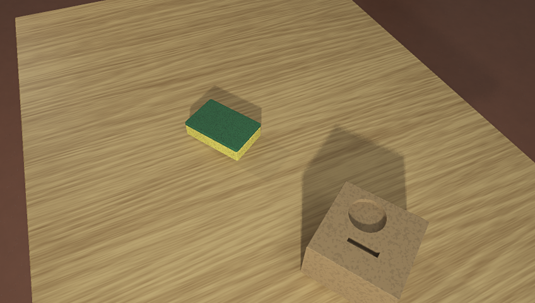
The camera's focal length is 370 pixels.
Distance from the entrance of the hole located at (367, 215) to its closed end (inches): 0.3
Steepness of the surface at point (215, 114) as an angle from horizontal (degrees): 0
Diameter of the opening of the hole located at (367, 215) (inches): 1.8
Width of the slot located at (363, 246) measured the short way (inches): 0.3
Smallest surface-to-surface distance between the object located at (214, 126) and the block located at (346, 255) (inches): 6.7
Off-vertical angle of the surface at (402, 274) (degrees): 90
